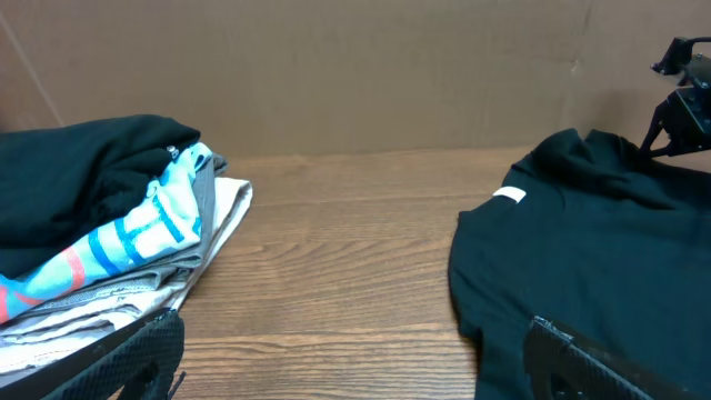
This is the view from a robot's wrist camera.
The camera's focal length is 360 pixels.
the black fabric near [586, 256] left-right relation to gripper: right
jaw tips to the black fabric near [586, 256] forward along the approach axis: 232mm
